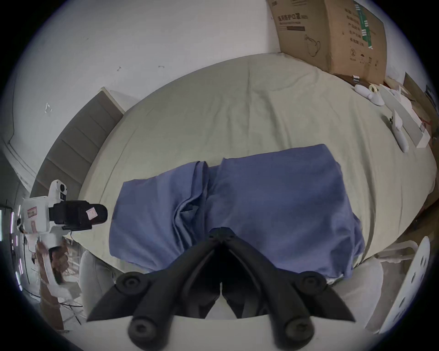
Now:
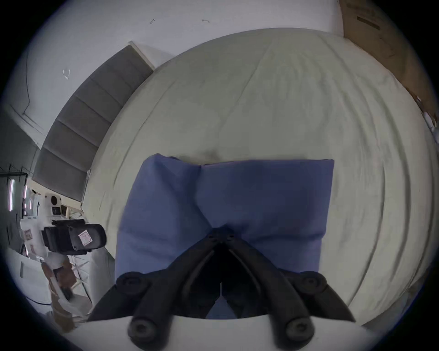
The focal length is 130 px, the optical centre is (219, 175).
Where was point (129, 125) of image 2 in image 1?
[106, 165]
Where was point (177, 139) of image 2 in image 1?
[133, 173]
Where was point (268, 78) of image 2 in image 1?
[184, 123]
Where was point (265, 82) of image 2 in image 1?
[180, 128]
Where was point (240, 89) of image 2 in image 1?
[167, 136]
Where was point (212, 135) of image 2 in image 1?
[148, 168]
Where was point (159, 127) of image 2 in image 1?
[125, 166]
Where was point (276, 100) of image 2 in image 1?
[182, 140]
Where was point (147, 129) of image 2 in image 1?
[118, 168]
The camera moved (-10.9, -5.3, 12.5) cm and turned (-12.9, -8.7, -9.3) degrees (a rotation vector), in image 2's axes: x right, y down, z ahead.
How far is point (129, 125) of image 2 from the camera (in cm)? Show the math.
In image 1: (106, 165)
Lens distortion: too large to triangulate
Estimated depth ~ 35.5 cm
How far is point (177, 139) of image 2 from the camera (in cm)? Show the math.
In image 1: (133, 173)
Lens distortion: too large to triangulate
Estimated depth ~ 20.2 cm
